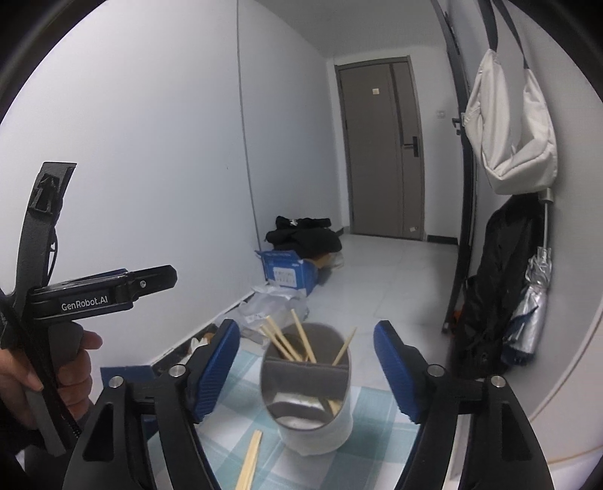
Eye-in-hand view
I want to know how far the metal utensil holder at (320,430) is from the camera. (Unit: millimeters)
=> Approximately 217 mm.
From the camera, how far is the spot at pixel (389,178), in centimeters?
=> Depth: 229 cm.
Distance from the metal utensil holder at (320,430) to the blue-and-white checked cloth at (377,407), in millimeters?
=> I'd say 162 mm.
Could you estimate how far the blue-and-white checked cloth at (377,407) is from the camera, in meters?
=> 0.33 m or so.
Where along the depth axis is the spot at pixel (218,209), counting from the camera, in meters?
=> The depth is 1.18 m.
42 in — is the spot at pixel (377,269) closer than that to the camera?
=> No
